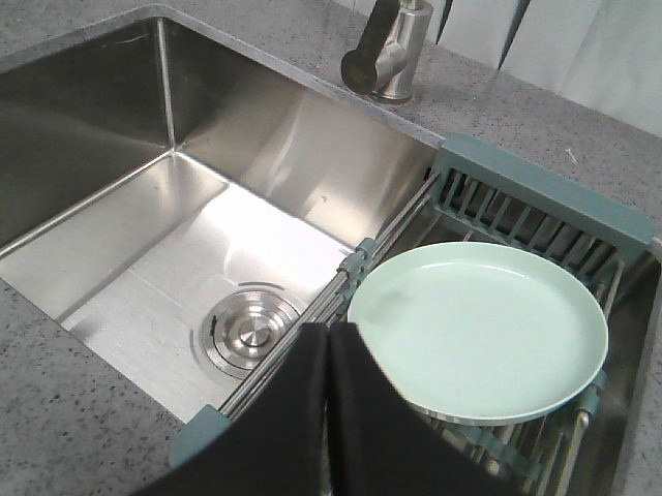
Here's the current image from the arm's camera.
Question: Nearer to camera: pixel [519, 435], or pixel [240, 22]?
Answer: pixel [519, 435]

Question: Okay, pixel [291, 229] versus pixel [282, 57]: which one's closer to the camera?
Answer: pixel [282, 57]

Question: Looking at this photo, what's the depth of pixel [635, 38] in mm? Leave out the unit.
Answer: 515

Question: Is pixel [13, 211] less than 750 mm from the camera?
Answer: yep

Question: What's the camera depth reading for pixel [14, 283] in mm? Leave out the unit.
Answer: 550

